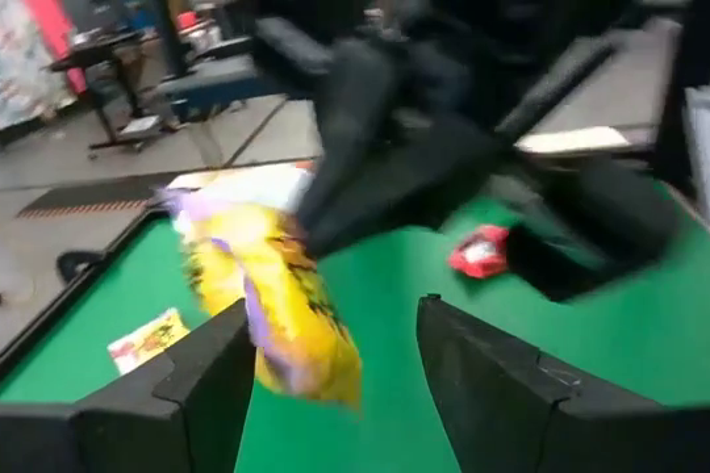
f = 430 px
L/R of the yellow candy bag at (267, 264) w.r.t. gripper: left
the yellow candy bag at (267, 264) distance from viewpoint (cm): 11
